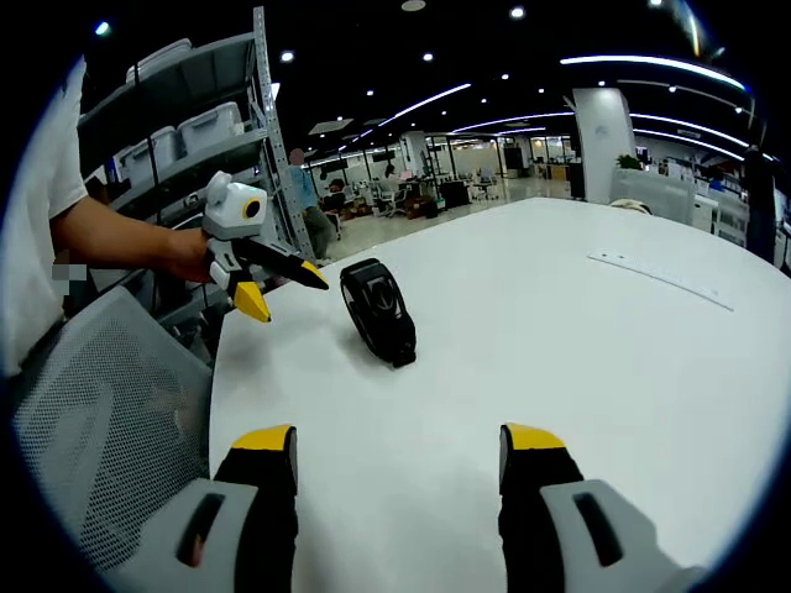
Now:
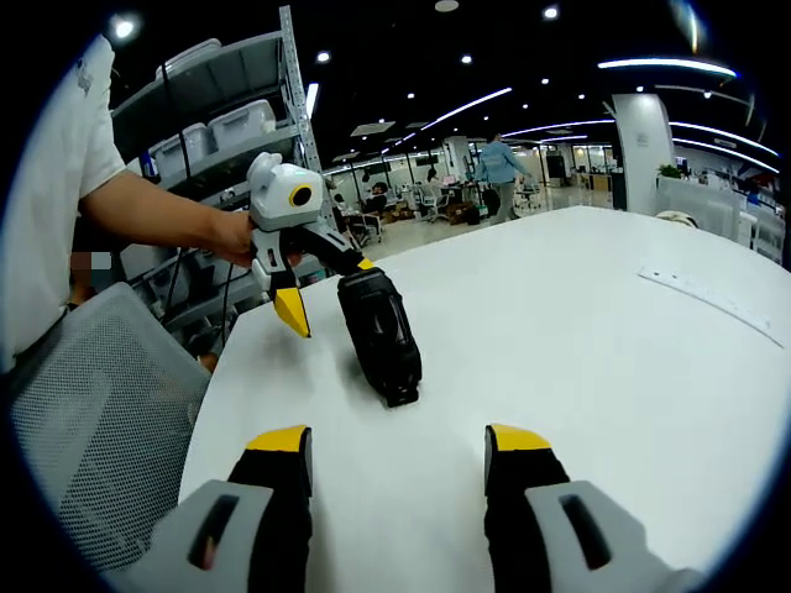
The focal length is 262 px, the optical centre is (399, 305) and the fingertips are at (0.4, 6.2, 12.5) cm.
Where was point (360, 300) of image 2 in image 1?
[367, 286]
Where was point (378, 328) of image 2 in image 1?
[385, 303]
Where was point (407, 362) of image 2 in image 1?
[404, 331]
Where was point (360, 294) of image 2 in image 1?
[365, 279]
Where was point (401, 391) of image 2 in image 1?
[401, 355]
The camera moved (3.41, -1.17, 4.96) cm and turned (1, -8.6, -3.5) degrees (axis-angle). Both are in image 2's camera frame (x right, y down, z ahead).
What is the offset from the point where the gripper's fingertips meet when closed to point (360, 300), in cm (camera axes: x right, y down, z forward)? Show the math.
Same point in image 1: (367, 286)
Lens distortion: small
Without the rotation = (367, 286) rotated by (-1, 8.6, 3.5) degrees = (408, 290)
Parallax in x = 408 - 360 = 48 px
Pixels from centre = 408 - 399 = 9 px
Depth = (focal length * move right - pixels from centre * move ahead) / parallax = (262 * 3.41 - 9 * 4.96) / 48 = (893.42 - 44.64) / 48 = 848.78 / 48 = 17.7 cm
Right of the camera = (x - centre x) * depth / focal length = (360 - 399) * 17.7 / 262 = -2.6 cm
Down from the camera = (y - centre y) * depth / focal length = (300 - 305) * 17.7 / 262 = -0.3 cm
From the fingertips = (right, down, depth) - fingertips = (-2.6, -0.3, 17.7) - (0.4, 6.2, 12.5) = (-3.0, -6.5, 5.2) cm
If I closed now, would that point be between the fingertips? no
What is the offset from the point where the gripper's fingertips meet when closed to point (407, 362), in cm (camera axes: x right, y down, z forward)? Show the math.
Same point in image 1: (404, 331)
Lens distortion: small
Without the rotation = (404, 331) rotated by (-1, 8.6, 3.5) degrees = (442, 338)
Parallax in x = 442 - 407 = 35 px
Pixels from centre = 442 - 399 = 43 px
Depth = (focal length * move right - pixels from centre * move ahead) / parallax = (262 * 3.41 - 43 * 4.96) / 35 = (893.42 - 213.28) / 35 = 680.14 / 35 = 19.4 cm
Right of the camera = (x - centre x) * depth / focal length = (407 - 399) * 19.4 / 262 = 0.6 cm
Down from the camera = (y - centre y) * depth / focal length = (362 - 305) * 19.4 / 262 = 4.2 cm
From the fingertips = (right, down, depth) - fingertips = (0.6, 4.2, 19.4) - (0.4, 6.2, 12.5) = (0.2, -2.0, 6.9) cm
If I closed now, would that point be between the fingertips? no
